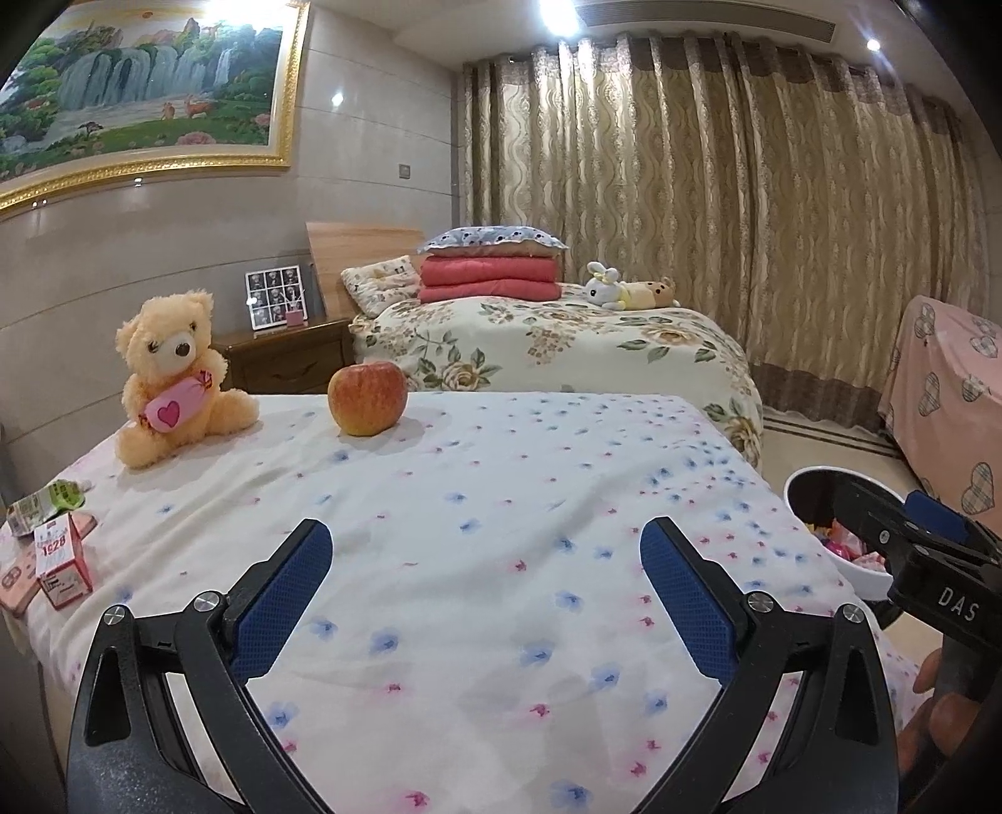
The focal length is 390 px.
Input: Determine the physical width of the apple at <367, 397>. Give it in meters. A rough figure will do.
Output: around 0.09 m
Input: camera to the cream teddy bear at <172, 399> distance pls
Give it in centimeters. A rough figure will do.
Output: around 34 cm
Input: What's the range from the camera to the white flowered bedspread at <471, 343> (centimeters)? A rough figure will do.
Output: around 122 cm
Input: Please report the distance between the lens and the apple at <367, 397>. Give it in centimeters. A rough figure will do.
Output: around 39 cm
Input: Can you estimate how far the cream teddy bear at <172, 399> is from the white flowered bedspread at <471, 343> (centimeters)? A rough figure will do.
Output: around 96 cm
